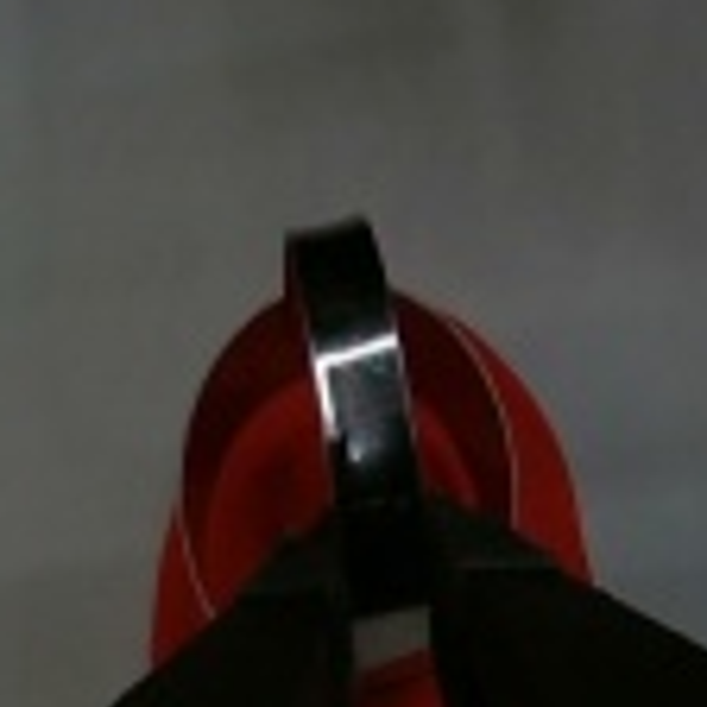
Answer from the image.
estimated depth of pixel (15, 451) (cm) = 22.4
pixel (306, 66) depth value (cm) = 24.1
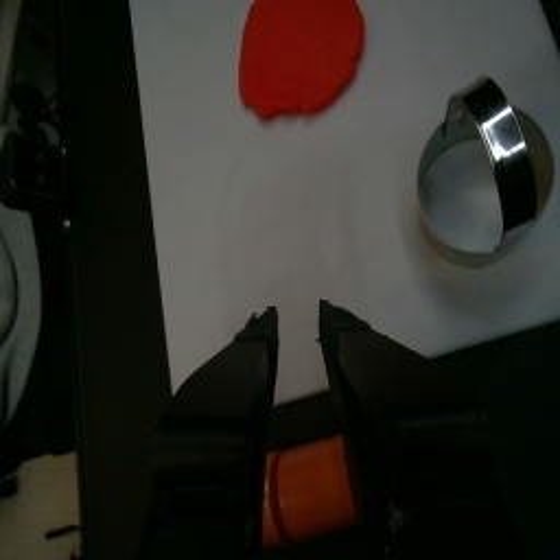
estimated depth of pixel (526, 82) (cm) = 17.7
pixel (145, 121) depth value (cm) = 28.1
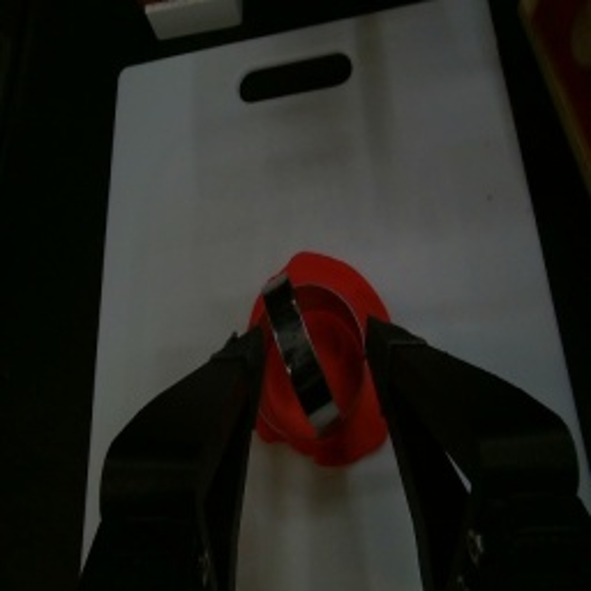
estimated depth of the white cutting board at (185, 232) (cm) = 24.0
pixel (520, 24) depth value (cm) = 24.0
